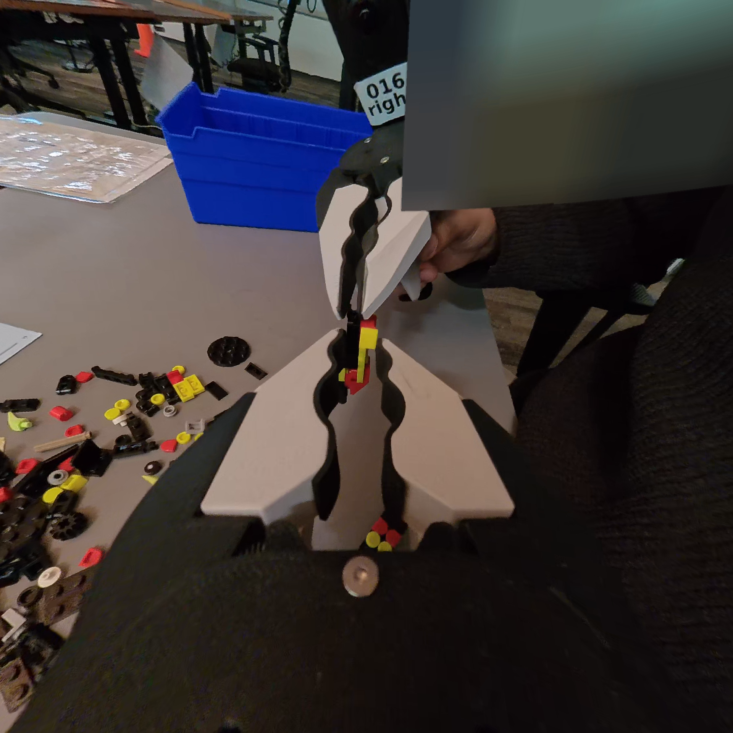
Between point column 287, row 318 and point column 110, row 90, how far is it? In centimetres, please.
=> Roughly 314.1 cm.
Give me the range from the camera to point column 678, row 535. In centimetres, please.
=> Roughly 14.5 cm.
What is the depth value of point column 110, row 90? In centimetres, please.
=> Roughly 214.5 cm.
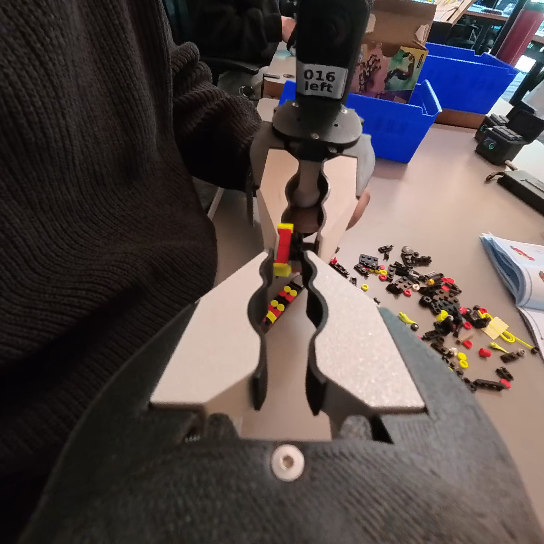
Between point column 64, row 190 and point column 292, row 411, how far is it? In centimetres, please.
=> Roughly 23.2 cm.
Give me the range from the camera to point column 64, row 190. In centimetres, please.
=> Roughly 18.6 cm.
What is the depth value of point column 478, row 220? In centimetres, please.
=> Roughly 42.8 cm.
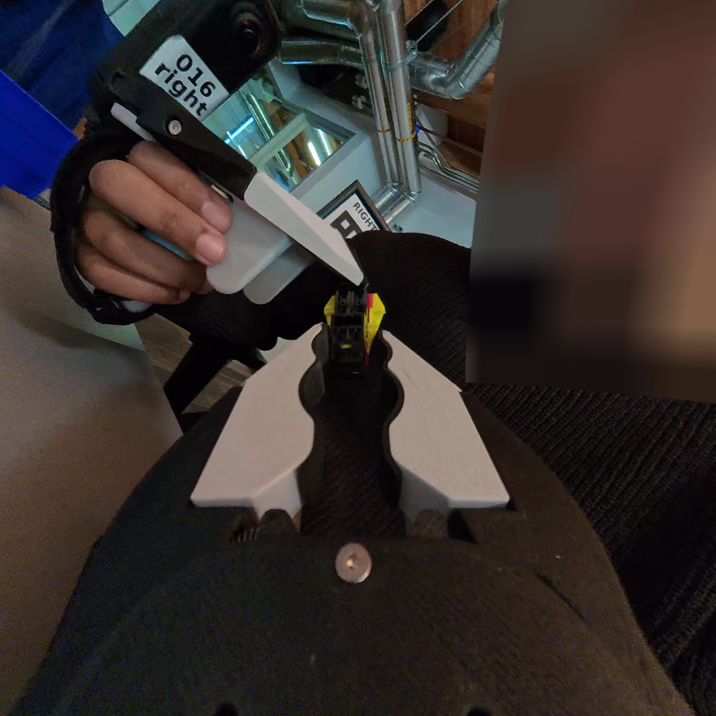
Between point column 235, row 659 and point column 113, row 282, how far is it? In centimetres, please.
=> Roughly 18.8 cm.
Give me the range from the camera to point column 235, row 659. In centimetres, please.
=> Roughly 4.0 cm.
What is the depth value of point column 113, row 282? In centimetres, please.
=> Roughly 16.3 cm.
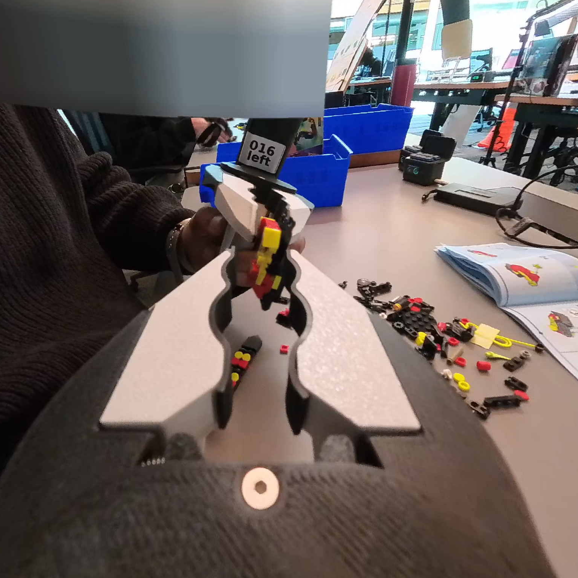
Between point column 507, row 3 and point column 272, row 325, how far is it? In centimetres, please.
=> Roughly 682.9 cm.
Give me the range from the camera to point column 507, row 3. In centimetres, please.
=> Roughly 463.3 cm.
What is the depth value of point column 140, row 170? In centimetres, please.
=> Roughly 100.5 cm.
